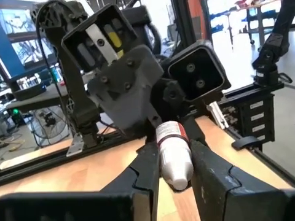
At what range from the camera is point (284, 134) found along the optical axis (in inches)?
68.59

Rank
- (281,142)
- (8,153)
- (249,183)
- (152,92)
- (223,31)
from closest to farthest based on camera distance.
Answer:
1. (249,183)
2. (152,92)
3. (281,142)
4. (8,153)
5. (223,31)

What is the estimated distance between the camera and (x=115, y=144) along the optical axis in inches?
24.05

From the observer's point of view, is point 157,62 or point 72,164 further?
point 72,164

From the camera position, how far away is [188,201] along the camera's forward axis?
34.4 cm

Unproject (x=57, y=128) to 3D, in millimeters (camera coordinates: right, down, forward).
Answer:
(-1412, 284, 3138)

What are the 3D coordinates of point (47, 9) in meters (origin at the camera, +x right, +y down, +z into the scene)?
(-0.179, -0.182, 0.362)

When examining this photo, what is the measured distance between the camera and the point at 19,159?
0.712m

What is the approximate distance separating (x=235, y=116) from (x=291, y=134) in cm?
145.3

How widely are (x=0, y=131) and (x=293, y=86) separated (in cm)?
498.0

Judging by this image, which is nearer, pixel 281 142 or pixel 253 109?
pixel 253 109

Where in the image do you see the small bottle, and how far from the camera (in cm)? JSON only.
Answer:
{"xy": [174, 154], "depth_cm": 9.0}

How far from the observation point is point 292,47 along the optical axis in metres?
4.045

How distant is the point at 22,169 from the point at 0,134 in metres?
4.100

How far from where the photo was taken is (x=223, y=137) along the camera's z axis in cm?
48.7

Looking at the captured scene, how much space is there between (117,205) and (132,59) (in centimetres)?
12.8

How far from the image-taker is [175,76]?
195 millimetres

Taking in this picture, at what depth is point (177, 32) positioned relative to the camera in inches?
21.36
